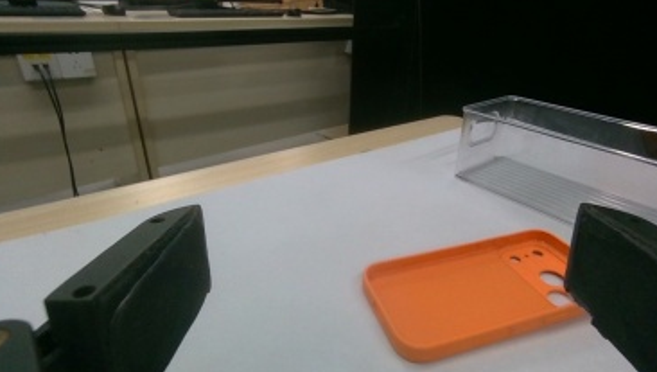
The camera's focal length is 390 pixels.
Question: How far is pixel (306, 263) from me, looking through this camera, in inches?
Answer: 10.8 inches from the camera.

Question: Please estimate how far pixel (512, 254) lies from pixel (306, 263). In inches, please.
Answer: ~5.9 inches

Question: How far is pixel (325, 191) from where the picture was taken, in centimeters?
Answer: Roughly 37.0 centimeters from the viewpoint.

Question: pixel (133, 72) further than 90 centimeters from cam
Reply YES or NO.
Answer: YES

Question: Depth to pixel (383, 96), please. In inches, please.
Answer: Its depth is about 57.5 inches.

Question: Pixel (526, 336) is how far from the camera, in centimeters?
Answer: 21.4 centimeters.

